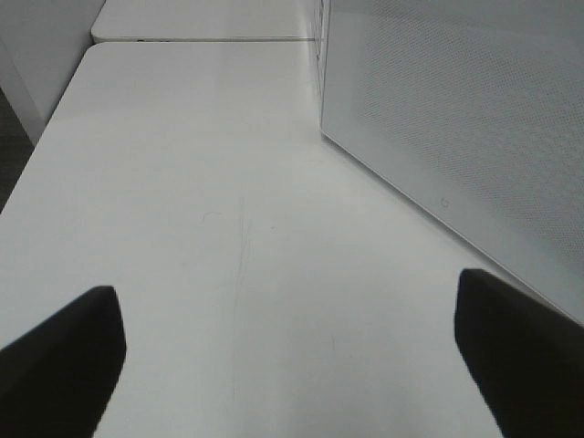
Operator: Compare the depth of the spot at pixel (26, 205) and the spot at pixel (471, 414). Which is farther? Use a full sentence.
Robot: Between the spot at pixel (26, 205) and the spot at pixel (471, 414), the greater distance from the camera belongs to the spot at pixel (26, 205).
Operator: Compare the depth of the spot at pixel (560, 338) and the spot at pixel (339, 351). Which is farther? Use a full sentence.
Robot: Between the spot at pixel (560, 338) and the spot at pixel (339, 351), the greater distance from the camera belongs to the spot at pixel (339, 351).
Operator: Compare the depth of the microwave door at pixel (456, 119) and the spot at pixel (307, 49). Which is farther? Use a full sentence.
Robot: Between the microwave door at pixel (456, 119) and the spot at pixel (307, 49), the greater distance from the camera belongs to the spot at pixel (307, 49).
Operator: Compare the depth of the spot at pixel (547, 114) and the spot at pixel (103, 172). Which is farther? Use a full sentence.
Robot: Between the spot at pixel (547, 114) and the spot at pixel (103, 172), the greater distance from the camera belongs to the spot at pixel (103, 172).
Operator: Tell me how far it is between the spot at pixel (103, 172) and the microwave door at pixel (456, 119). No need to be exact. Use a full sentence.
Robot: Going straight from the spot at pixel (103, 172) to the microwave door at pixel (456, 119) covers 0.39m.
